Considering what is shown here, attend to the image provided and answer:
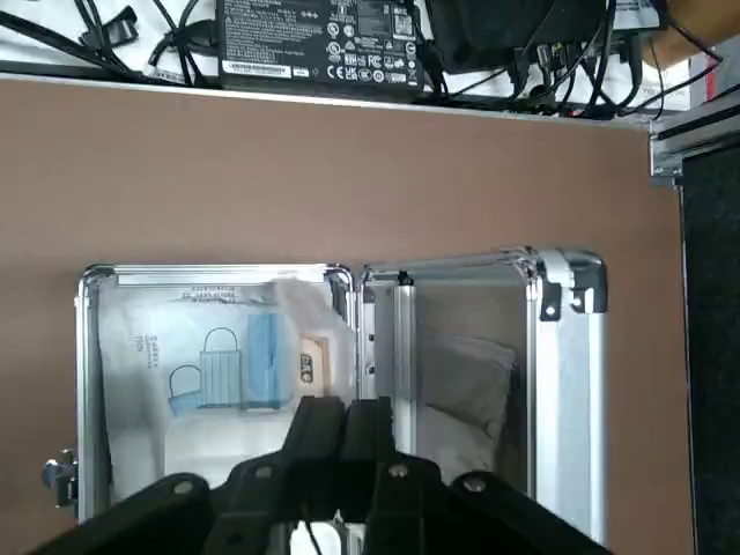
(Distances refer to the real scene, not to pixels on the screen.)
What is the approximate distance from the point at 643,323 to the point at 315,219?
40.8cm

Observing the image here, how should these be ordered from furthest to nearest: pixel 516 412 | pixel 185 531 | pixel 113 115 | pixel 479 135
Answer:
1. pixel 479 135
2. pixel 113 115
3. pixel 516 412
4. pixel 185 531

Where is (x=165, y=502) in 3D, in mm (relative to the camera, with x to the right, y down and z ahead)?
(-42, 45, 90)

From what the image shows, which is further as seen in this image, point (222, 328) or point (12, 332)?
point (12, 332)

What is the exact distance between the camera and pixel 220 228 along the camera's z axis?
0.381 meters

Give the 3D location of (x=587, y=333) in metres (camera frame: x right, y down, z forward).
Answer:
(0.074, 0.018, 0.153)

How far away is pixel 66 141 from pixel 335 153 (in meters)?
0.216

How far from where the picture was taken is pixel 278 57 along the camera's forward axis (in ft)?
1.223

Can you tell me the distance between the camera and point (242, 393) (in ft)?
0.951

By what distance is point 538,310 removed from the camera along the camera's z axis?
0.145 m

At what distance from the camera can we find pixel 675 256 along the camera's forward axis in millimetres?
546

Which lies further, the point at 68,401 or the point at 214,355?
the point at 68,401

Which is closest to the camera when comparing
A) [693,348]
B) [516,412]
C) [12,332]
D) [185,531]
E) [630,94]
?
[185,531]

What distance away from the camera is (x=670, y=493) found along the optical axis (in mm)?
540

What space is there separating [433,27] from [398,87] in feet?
0.260

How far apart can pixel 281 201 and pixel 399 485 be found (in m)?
0.334

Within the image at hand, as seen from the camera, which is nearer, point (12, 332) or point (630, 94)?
point (12, 332)

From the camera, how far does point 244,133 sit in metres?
0.388

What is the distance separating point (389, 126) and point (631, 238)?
0.321 m

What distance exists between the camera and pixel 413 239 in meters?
0.437

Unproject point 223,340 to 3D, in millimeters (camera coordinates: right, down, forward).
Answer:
(-96, 37, 285)

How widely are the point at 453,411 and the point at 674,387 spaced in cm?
44.9

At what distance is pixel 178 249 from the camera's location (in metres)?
0.371
